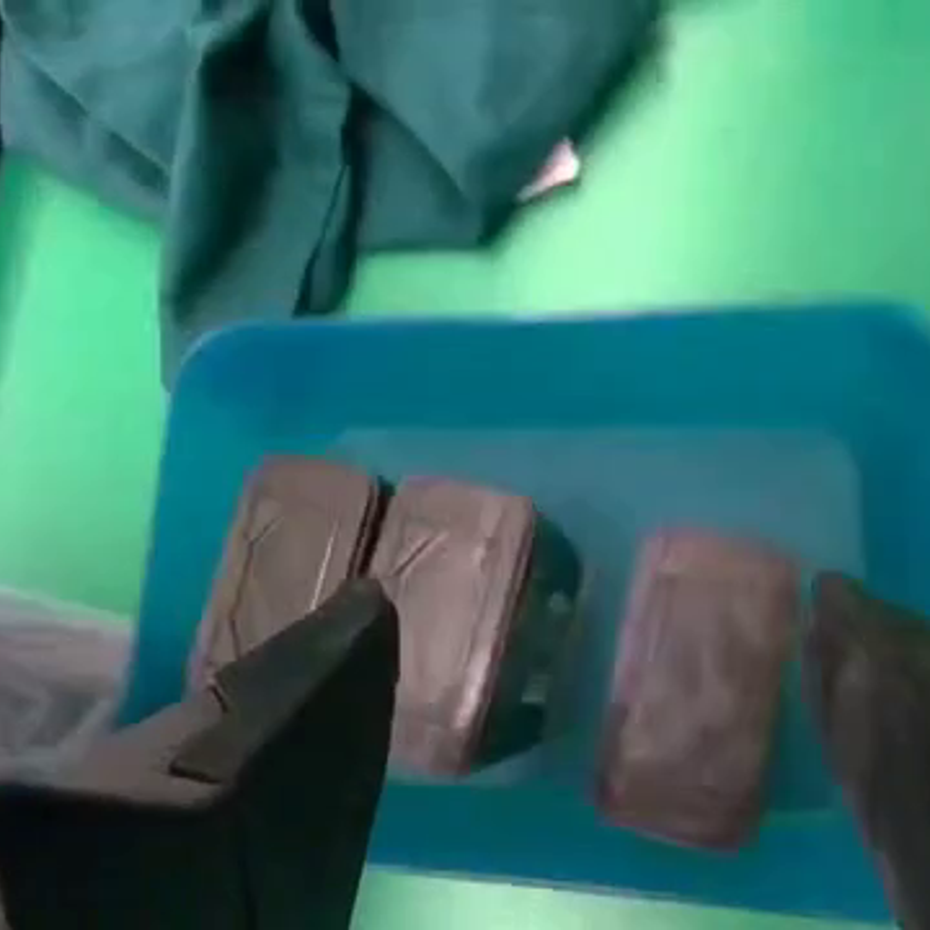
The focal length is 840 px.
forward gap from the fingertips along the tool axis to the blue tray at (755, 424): 5.5 inches
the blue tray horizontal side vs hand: right
